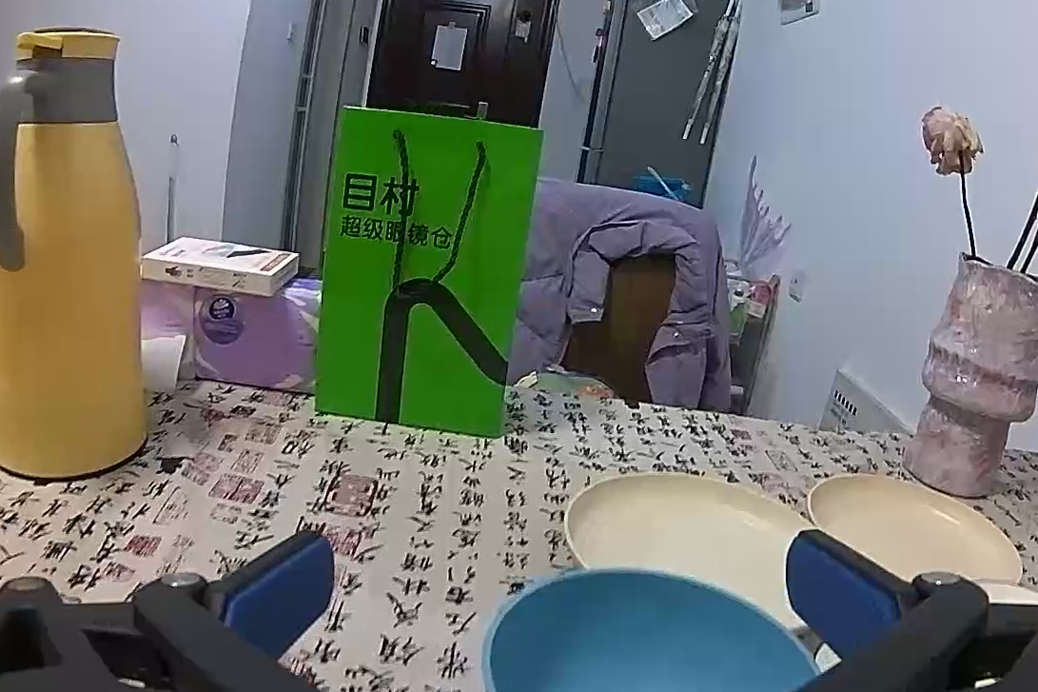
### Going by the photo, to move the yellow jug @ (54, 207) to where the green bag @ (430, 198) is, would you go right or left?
Right.

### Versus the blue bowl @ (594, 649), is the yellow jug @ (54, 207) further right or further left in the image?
Left.

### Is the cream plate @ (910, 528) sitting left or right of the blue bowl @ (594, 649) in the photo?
Right.

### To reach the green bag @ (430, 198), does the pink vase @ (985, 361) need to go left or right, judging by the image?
Left.

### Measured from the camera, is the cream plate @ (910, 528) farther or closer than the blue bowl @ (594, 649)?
Farther.

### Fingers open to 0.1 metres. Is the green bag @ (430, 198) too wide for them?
Yes.

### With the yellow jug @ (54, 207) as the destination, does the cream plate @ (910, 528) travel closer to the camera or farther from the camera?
Closer.

